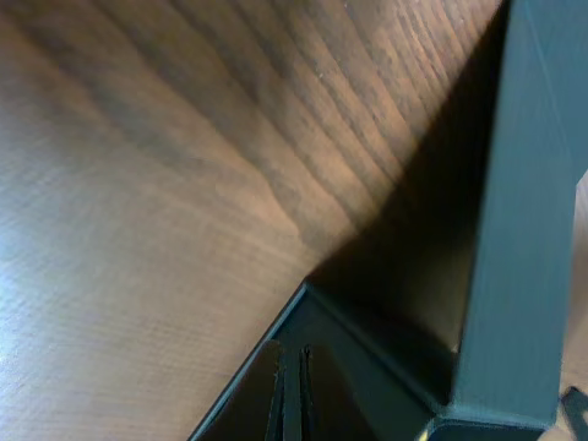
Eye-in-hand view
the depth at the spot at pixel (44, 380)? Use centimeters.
13.4 centimeters
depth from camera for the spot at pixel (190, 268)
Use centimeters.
14.6 centimeters
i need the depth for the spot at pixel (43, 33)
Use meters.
0.094 meters
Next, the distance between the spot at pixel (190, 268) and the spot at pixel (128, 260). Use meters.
0.023 meters
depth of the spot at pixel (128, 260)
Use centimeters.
13.1 centimeters
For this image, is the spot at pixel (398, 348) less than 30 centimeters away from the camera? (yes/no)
Yes
